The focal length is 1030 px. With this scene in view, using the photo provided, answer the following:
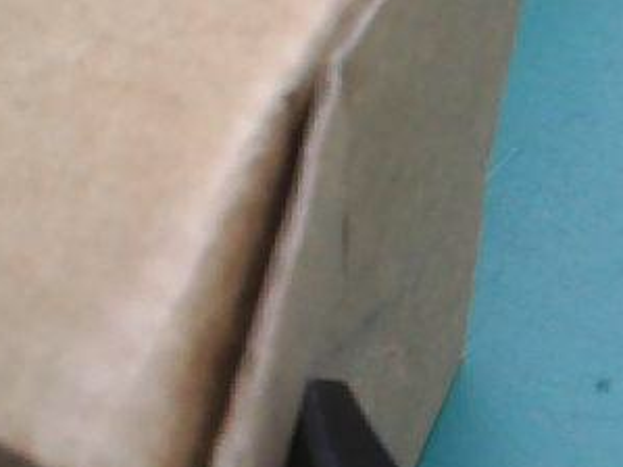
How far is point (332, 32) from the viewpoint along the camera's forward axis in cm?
9.0

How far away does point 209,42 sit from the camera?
89mm

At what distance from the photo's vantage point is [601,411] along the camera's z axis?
25.1cm

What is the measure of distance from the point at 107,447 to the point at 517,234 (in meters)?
0.21

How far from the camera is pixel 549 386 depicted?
0.26 metres

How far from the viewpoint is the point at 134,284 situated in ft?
0.26

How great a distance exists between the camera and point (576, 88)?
28.6 centimetres

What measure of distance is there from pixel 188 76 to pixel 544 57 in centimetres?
22.1

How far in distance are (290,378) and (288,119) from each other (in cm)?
2.6

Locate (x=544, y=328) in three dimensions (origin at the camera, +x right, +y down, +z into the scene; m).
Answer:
(0.057, 0.023, 0.261)

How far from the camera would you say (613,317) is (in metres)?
0.26

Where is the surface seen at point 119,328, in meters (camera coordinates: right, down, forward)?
(-0.014, 0.007, 0.077)

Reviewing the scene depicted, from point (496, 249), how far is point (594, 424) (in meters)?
0.05

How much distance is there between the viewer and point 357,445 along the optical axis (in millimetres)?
103

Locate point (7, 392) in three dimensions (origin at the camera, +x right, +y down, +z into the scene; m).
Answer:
(-0.022, 0.012, 0.074)

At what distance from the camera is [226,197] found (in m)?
0.08
